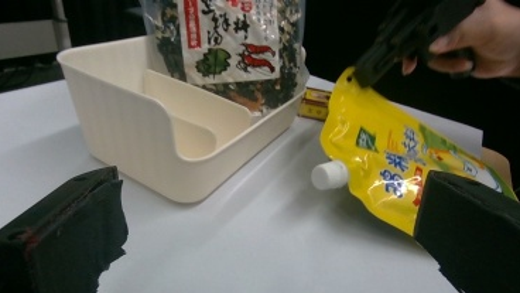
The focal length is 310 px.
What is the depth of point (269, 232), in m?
0.238
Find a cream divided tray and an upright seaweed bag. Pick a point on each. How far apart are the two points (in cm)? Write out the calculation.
Cream divided tray: at (146, 121), depth ≈ 20.5 cm
Upright seaweed bag: at (223, 43), depth ≈ 30.2 cm
Difference in the image plane ≈ 10.3 cm
Depth difference = 30.2 - 20.5 = 9.7 cm
Total distance = sqrt(difference in the image plane^2 + depth difference^2) = sqrt(10.3^2 + 9.7^2) = 14.1 cm
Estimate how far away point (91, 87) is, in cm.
22.0
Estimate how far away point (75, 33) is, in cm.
205.8
